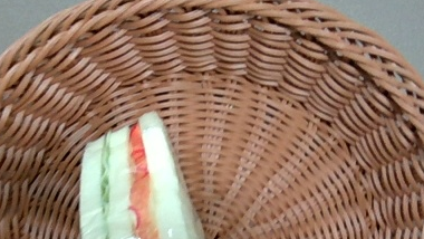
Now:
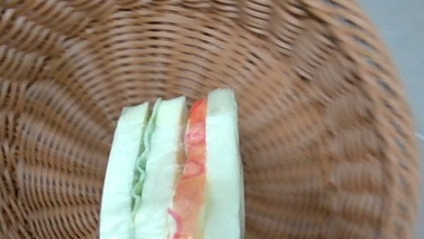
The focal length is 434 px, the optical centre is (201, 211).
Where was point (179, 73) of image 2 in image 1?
[197, 140]
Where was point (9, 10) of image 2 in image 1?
[7, 107]
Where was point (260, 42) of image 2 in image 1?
[275, 94]
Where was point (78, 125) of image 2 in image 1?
hidden
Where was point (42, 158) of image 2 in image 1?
out of view
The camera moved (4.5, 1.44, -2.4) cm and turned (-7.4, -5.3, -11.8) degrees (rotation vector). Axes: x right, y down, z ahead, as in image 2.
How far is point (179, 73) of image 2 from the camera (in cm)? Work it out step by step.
Same point in image 1: (197, 140)
Lens distortion: small
Without the rotation = (197, 140) rotated by (7.4, 5.3, 11.8) degrees = (259, 86)
Shift in x = 259 - 179 = 80 px
Pixels from centre = 259 - 201 = 58 px
Depth = (focal length * move right - pixels from centre * move ahead) / shift = (434 * 4.5 - 58 * (-2.4)) / 80 = (1953 - (-139.2)) / 80 = 2092.2 / 80 = 26.2 cm
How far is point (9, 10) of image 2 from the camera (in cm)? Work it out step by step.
Same point in image 1: (7, 107)
Lens distortion: small
Without the rotation = (7, 107) rotated by (7.4, 5.3, 11.8) degrees = (77, 16)
Shift in x = 77 - 9 = 68 px
Pixels from centre = 77 - 201 = -124 px
Depth = (focal length * move right - pixels from centre * move ahead) / shift = (434 * 4.5 - (-124) * (-2.4)) / 68 = (1953 - 297.6) / 68 = 1655.4 / 68 = 24.3 cm
